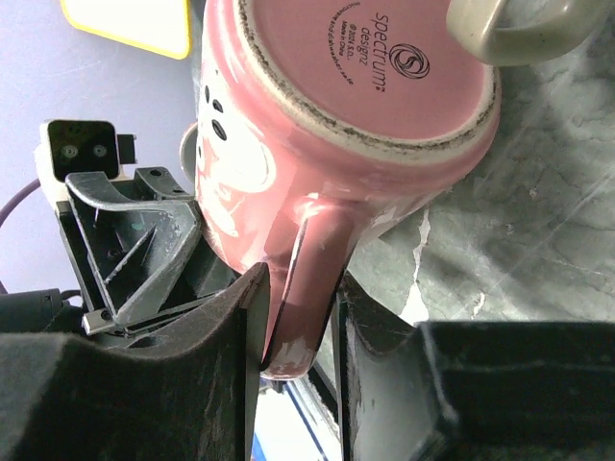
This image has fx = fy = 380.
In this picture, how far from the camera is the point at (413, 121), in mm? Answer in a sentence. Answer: The z-distance from the camera to the point at (413, 121) is 92 mm.
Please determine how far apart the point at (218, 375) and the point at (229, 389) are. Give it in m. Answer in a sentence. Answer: As the crow flies, the point at (218, 375) to the point at (229, 389) is 0.011 m.
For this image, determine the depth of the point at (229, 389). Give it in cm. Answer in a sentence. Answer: From where the picture was taken, the point at (229, 389) is about 8.4 cm away.
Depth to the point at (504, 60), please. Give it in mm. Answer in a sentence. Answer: The estimated depth of the point at (504, 60) from the camera is 83 mm.
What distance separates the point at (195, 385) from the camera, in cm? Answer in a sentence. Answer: The point at (195, 385) has a depth from the camera of 6.2 cm.
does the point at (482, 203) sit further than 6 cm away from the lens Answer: Yes.
